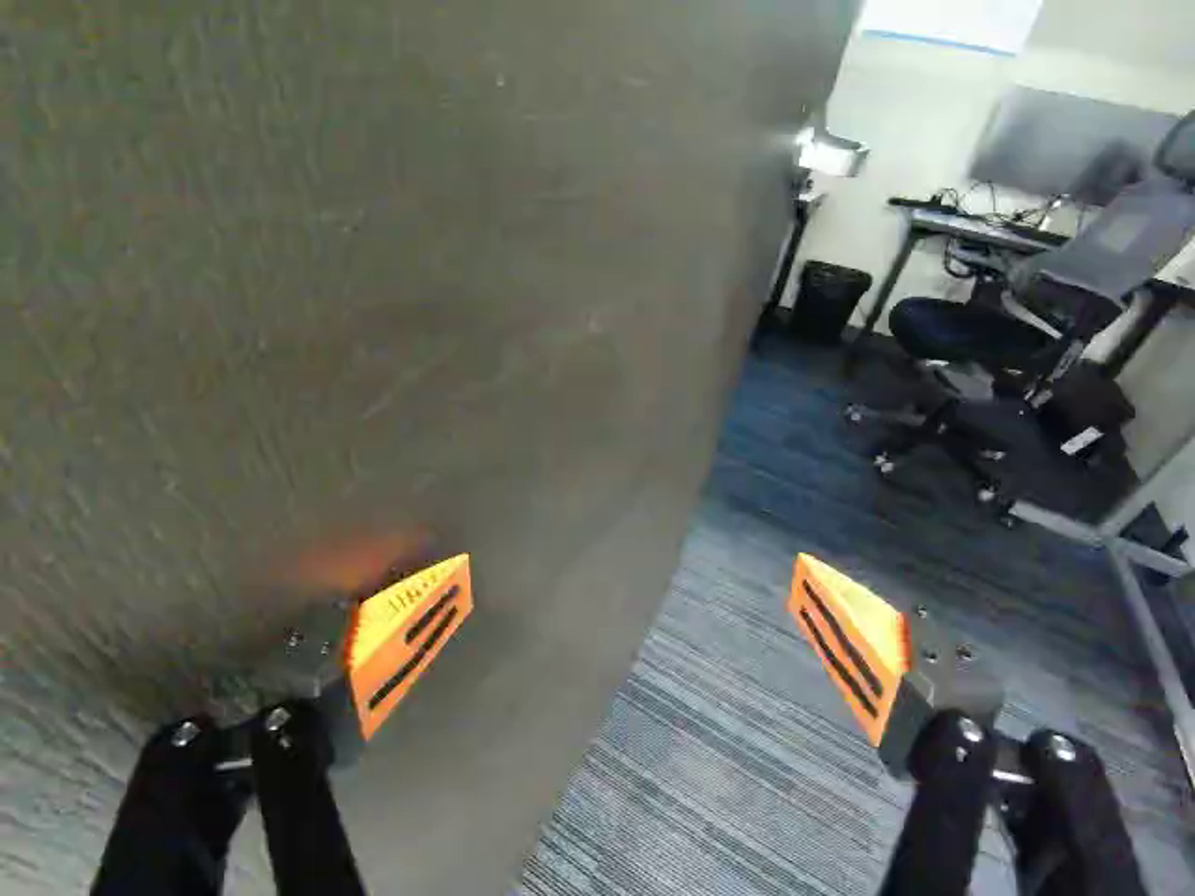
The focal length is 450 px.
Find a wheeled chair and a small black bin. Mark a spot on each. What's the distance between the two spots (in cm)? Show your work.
Wheeled chair: at (953, 335), depth ≈ 150.4 cm
Small black bin: at (826, 301), depth ≈ 251.9 cm
Offset in the image plane ≈ 49.1 cm
Depth offset = 251.9 - 150.4 = 101.5 cm
Total distance = sqrt(offset in the image plane^2 + depth offset^2) = sqrt(49.1^2 + 101.5^2) = 112.8 cm
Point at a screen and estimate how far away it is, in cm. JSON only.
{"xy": [1055, 148], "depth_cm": 185.2}
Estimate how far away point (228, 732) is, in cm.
10.5
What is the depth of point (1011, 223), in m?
2.06
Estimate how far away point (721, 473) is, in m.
1.60
